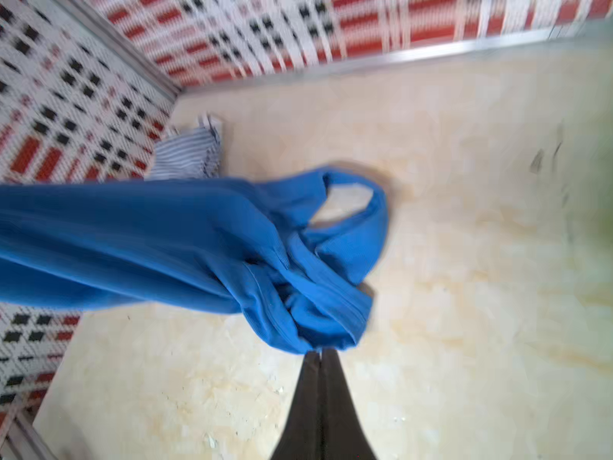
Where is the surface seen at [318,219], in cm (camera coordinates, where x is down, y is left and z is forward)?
(-1.4, -1.9, 37.4)

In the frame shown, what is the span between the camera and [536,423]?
0.213 m

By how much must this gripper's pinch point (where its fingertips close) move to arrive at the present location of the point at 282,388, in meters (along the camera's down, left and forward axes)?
(0.135, 0.033, 0.228)

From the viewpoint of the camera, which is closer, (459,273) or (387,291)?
(459,273)

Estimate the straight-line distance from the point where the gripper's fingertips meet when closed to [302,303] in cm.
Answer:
22.5

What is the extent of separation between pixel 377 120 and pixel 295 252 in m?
0.223

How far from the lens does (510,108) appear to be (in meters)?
0.298

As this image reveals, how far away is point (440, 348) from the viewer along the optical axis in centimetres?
26.1

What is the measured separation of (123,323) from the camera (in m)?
0.495

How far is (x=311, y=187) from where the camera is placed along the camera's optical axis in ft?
1.237

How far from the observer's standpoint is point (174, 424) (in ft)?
1.245

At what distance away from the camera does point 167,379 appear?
0.409 m

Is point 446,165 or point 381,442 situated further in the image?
point 446,165

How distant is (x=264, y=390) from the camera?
1.094 feet

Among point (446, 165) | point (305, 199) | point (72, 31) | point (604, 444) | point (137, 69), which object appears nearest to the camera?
point (604, 444)

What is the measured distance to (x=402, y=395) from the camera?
0.264 metres

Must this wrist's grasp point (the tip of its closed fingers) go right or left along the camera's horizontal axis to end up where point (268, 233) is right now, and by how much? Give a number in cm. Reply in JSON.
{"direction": "left", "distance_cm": 5.1}

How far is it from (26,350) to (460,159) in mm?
847

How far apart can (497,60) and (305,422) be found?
44.4 centimetres

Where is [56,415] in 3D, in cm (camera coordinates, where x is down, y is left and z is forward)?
(31.4, 45.1, 49.8)

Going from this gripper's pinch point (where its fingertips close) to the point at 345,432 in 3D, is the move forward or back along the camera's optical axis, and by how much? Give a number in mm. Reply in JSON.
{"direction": "back", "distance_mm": 35}

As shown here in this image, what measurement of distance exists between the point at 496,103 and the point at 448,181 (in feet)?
0.372

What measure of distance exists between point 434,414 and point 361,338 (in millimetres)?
94

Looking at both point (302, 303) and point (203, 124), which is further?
point (203, 124)

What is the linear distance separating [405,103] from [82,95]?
66.4cm

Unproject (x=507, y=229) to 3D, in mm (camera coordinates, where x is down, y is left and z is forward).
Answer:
(-1, -216, 264)

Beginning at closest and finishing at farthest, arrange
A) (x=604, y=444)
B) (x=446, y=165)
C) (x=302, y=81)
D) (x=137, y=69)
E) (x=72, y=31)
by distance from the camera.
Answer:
(x=604, y=444)
(x=446, y=165)
(x=302, y=81)
(x=72, y=31)
(x=137, y=69)
